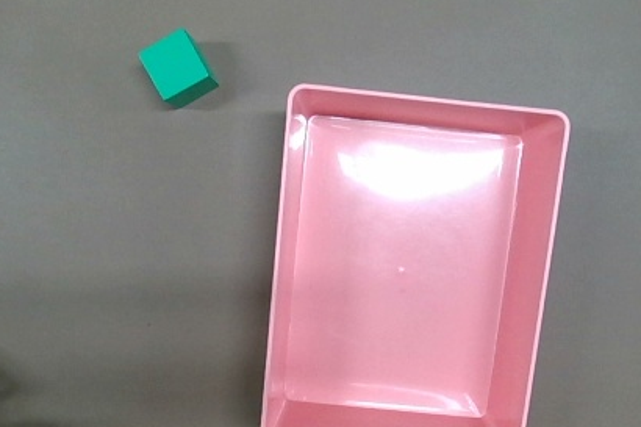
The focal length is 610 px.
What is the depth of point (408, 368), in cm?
65.4
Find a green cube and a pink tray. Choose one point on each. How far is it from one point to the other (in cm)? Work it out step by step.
Green cube: at (175, 63), depth ~ 55.9 cm
Pink tray: at (422, 202), depth ~ 62.5 cm
Offset across the image ~ 26.5 cm
Depth offset = 62.5 - 55.9 = 6.6 cm
Distance = sqrt(offset across the image**2 + depth offset**2) = sqrt(26.5**2 + 6.6**2) = 27.3 cm
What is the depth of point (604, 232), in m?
0.632
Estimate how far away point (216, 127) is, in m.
0.615
